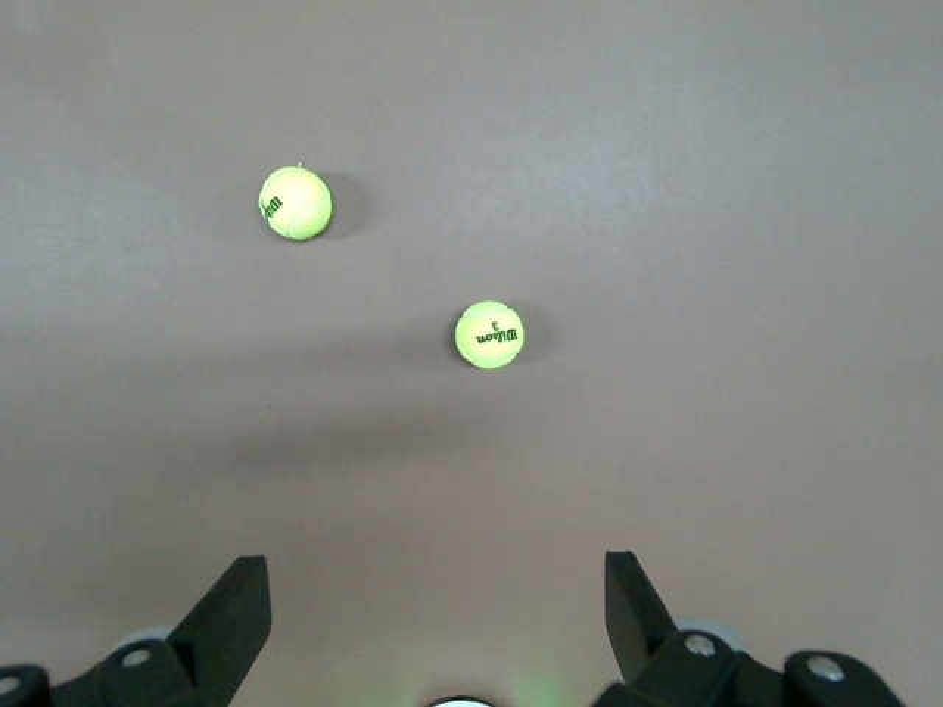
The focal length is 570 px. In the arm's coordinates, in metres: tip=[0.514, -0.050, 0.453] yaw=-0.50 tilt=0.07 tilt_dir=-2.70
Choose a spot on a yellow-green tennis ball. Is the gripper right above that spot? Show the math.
Yellow-green tennis ball: at (489, 330)
Going straight down, the gripper lands at: (477, 346)
Error right in the picture ≈ 0.012 m
Error up in the picture ≈ 0.016 m
Picture right, in the arm's axes = (cos(yaw), sin(yaw)) = (cos(-0.50), sin(-0.50)) = (0.878, -0.479)
Picture up, in the arm's axes = (-sin(yaw), cos(yaw)) = (0.479, 0.878)
Move = error right * picture right + error up * picture up = 0.012 * (0.878, -0.479) + 0.016 * (0.479, 0.878) = (0.018, 0.008) m
Target = tip + move = (0.514, -0.050) + (0.018, 0.008) = (0.532, -0.042) m
Distance to move = sqrt(0.018^2 + 0.008^2) = 0.01970 m
Lined up (within 0.02 m)? 0.01970 < 0.02, so yes
